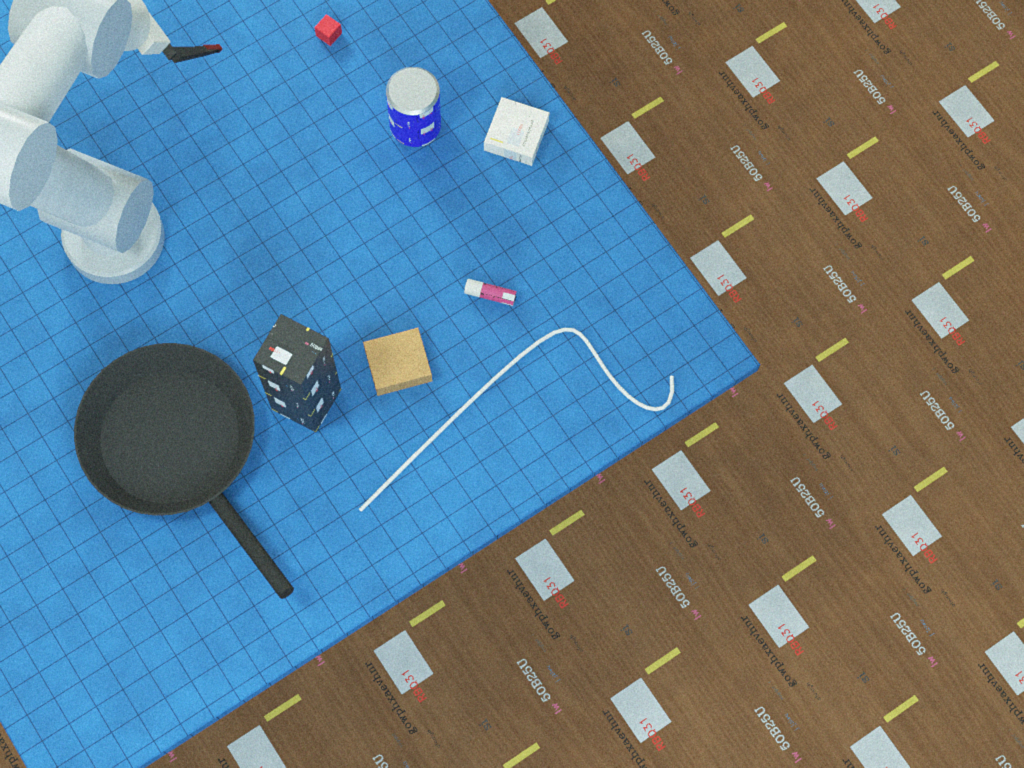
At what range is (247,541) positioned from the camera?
230.2 centimetres

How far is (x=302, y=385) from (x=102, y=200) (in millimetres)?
359

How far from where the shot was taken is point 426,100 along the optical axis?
2447 millimetres

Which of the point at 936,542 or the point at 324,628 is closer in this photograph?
the point at 324,628

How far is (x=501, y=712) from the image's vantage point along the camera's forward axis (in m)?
3.160

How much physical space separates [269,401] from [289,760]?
0.986 m

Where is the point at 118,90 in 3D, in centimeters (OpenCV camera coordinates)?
(-56.8, -42.4, 256.7)

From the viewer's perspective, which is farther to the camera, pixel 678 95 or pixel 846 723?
pixel 678 95

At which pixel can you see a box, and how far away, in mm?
(397, 361), 2413 mm

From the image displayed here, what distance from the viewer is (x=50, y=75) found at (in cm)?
207.8

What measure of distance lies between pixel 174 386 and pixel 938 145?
5.805 feet

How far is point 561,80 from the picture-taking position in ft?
11.653

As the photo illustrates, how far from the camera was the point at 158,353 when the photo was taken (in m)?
2.408

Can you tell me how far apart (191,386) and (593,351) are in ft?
1.811

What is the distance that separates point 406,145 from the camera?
100.02 inches

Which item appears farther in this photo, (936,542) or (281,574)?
(936,542)

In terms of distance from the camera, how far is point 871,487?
3300mm

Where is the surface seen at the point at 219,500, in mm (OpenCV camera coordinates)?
(-384, 153, 2333)
